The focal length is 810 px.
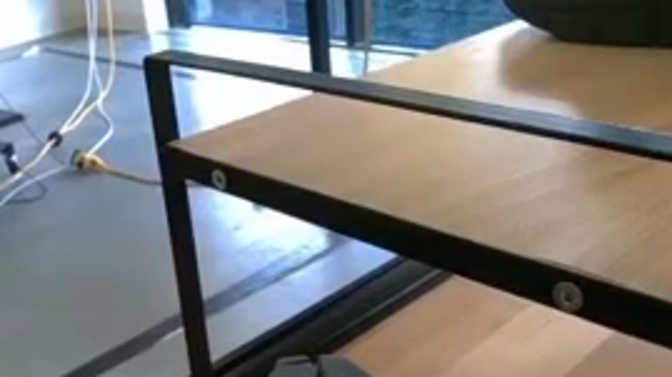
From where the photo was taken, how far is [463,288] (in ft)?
1.523

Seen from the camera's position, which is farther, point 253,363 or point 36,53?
point 36,53

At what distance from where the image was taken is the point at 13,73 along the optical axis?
449.1cm

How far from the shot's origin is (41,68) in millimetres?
4531

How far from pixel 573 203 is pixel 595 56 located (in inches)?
7.07

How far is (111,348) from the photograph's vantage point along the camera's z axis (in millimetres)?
1943

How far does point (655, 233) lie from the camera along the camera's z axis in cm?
22.3

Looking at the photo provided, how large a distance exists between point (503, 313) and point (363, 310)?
0.074 m

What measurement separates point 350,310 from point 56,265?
7.050 feet

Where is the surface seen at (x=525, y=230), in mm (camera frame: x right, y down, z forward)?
(51, 12, 231)

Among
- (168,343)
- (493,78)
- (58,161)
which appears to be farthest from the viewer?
(58,161)

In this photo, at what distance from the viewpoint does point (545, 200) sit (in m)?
0.248

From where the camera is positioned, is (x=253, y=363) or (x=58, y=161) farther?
(x=58, y=161)

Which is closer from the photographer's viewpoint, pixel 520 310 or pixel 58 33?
pixel 520 310

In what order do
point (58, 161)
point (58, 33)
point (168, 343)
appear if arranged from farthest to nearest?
point (58, 33) → point (58, 161) → point (168, 343)

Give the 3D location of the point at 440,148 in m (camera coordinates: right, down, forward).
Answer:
(0.035, -0.013, 0.293)

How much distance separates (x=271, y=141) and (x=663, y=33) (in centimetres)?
20.3

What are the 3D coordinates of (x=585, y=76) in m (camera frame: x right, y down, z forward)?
(0.107, -0.048, 0.371)

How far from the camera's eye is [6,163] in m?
3.121

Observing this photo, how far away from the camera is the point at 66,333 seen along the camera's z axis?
2016 millimetres

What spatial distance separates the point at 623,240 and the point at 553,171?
4.9 centimetres

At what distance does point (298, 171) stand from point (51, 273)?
2245 millimetres

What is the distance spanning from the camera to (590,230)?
228 millimetres
